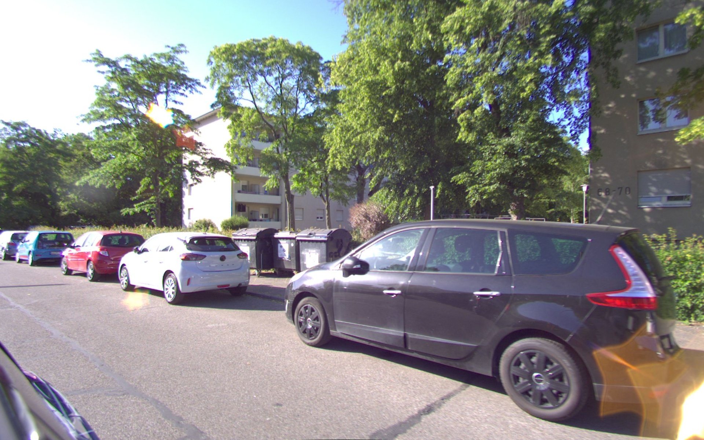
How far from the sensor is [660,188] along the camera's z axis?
547 inches

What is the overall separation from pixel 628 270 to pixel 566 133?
9.75 metres

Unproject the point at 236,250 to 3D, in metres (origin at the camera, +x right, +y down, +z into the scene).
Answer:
(-2.45, 0.68, 8.13)

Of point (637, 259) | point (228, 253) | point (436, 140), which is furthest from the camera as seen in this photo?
point (436, 140)

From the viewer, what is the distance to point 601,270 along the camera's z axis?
9.28 feet

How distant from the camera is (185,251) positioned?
744cm

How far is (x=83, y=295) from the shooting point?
842 cm

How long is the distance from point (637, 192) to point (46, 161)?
51.2 metres

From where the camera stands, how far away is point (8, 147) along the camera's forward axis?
3887 cm

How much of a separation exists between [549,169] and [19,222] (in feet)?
171

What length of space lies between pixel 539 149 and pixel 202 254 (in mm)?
9654

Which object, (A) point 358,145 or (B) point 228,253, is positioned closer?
(B) point 228,253

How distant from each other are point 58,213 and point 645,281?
61.6 m

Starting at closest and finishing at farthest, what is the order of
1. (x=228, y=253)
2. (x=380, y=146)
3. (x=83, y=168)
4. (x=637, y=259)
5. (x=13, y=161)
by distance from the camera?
(x=637, y=259) → (x=228, y=253) → (x=380, y=146) → (x=13, y=161) → (x=83, y=168)

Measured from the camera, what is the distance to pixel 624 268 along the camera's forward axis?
9.04ft

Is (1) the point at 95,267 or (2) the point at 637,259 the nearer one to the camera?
(2) the point at 637,259

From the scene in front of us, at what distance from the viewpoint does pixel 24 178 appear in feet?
122

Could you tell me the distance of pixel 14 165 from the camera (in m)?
37.5

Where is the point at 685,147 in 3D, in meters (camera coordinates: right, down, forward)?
(12.31, -2.50, 13.30)

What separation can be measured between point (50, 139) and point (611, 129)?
180ft

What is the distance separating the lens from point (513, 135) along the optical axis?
1221 centimetres

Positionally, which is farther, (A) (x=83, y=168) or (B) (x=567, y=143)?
(A) (x=83, y=168)

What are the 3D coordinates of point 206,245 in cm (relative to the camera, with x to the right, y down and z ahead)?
(-297, 56, 778)
